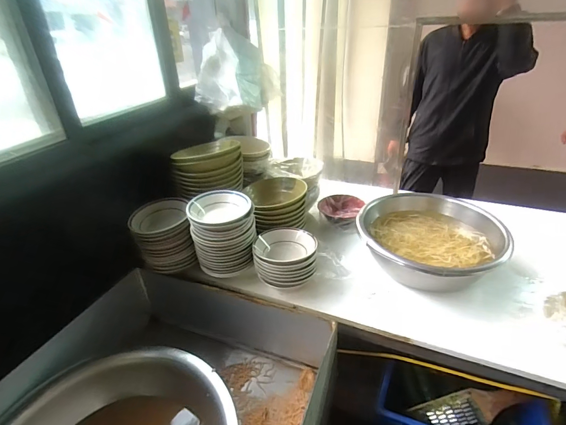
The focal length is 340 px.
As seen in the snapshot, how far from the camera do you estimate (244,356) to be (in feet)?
3.248

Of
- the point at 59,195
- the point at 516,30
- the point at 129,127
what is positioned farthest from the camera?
the point at 516,30

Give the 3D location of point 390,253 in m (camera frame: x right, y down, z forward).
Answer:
(0.277, 0.106, 0.877)

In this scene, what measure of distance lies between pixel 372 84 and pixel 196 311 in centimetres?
207.1

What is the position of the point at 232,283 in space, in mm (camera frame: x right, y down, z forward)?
(-142, 201, 955)

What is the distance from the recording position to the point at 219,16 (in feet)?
3.578

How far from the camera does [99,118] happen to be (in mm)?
813

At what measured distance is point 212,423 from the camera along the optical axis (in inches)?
28.19

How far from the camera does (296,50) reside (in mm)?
1772

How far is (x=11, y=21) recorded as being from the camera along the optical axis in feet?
2.012

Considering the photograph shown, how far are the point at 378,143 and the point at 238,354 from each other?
2079 millimetres

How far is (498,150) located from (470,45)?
2.889 ft

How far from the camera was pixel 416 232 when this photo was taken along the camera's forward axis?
101.6cm

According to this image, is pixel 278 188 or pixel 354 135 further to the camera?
pixel 354 135

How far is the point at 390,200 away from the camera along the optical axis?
39.80 inches

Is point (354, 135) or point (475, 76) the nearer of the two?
point (475, 76)

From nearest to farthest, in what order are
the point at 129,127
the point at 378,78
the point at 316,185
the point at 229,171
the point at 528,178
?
the point at 129,127 < the point at 229,171 < the point at 316,185 < the point at 528,178 < the point at 378,78

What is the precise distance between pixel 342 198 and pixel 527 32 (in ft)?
3.423

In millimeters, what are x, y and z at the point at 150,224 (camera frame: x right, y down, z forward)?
(-368, 34, 943)

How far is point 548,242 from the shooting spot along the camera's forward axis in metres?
1.428

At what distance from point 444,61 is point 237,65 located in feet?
3.664

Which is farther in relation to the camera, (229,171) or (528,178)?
(528,178)

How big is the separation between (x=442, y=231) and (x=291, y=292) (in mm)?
493
